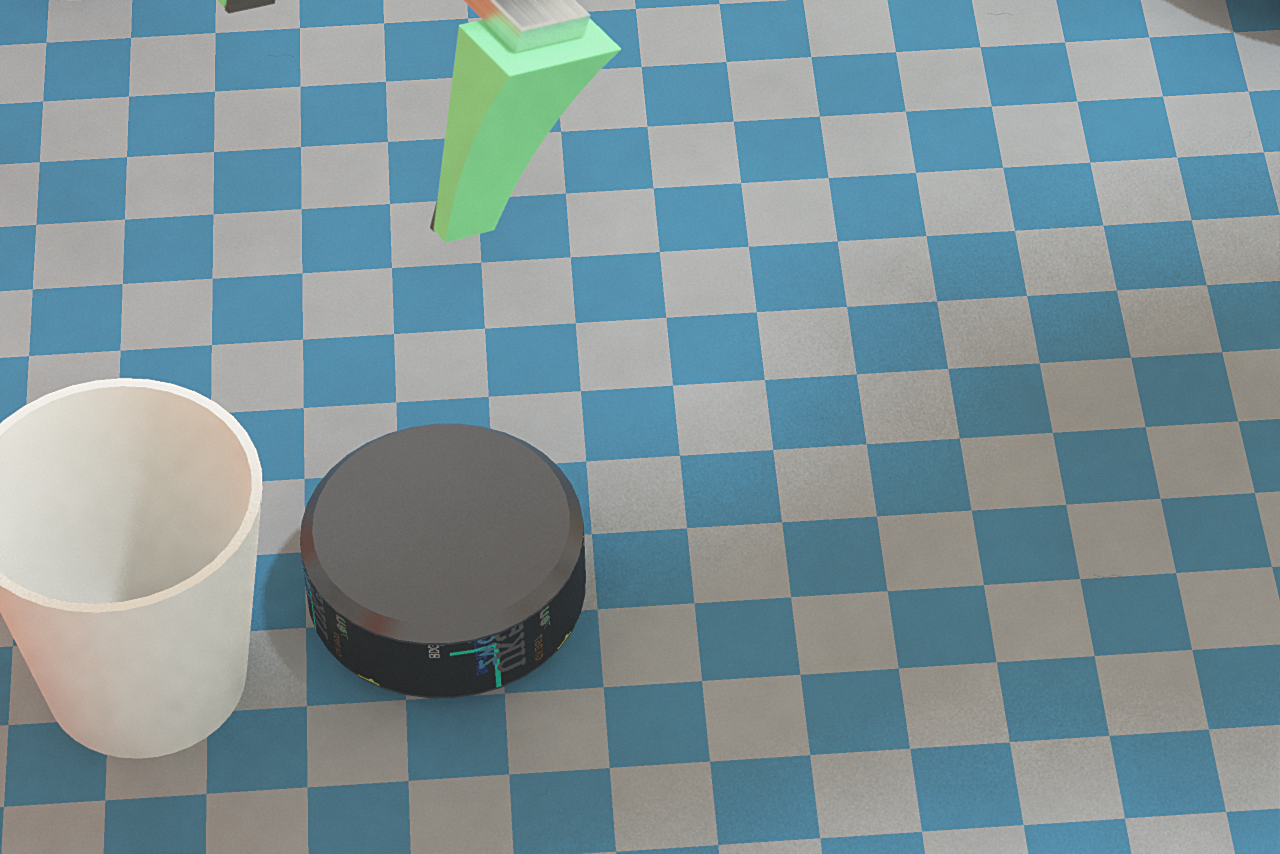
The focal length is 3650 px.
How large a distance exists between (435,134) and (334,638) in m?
0.23

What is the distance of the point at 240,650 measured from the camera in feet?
3.50

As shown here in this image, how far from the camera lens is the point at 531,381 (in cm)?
117.3

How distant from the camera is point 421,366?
3.863 feet

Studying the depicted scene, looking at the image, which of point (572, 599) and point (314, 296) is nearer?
point (572, 599)

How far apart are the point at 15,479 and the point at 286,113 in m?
0.24

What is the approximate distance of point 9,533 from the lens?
106.1cm

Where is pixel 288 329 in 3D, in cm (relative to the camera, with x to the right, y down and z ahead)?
(-11.5, -3.2, 118.9)

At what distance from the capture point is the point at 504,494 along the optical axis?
1.10m

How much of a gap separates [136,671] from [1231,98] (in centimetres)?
44.8

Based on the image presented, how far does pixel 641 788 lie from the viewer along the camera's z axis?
106.8 centimetres

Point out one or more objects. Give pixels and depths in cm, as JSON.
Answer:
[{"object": "can", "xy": [444, 560], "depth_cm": 108.0}]

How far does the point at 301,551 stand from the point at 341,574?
0.02 meters

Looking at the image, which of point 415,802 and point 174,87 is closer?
point 415,802

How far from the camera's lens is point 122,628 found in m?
1.01

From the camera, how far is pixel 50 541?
108.1cm

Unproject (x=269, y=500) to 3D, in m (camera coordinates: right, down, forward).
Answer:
(-0.116, 0.023, 1.142)
